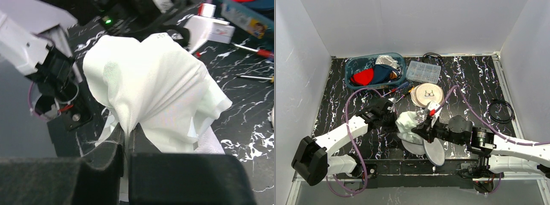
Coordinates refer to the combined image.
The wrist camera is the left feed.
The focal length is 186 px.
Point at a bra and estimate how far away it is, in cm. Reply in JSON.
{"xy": [154, 85], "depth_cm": 12.2}
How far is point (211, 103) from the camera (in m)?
0.16
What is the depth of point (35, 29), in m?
0.62
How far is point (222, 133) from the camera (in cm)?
38.1
